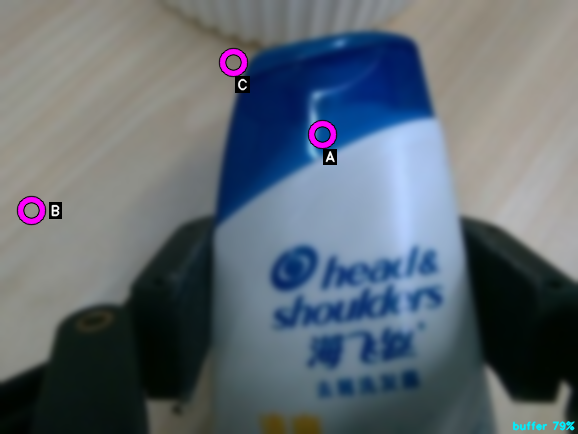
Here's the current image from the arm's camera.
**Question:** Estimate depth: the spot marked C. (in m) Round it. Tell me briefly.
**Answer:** Looks like 0.14 metres.

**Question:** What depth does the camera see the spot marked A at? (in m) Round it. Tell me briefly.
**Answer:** Roughly 0.07 metres from the viewpoint.

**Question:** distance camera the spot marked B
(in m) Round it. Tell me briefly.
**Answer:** 0.13 metres, roughly.

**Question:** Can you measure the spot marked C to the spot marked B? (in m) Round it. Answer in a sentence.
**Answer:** It comes to 0.08 metres.

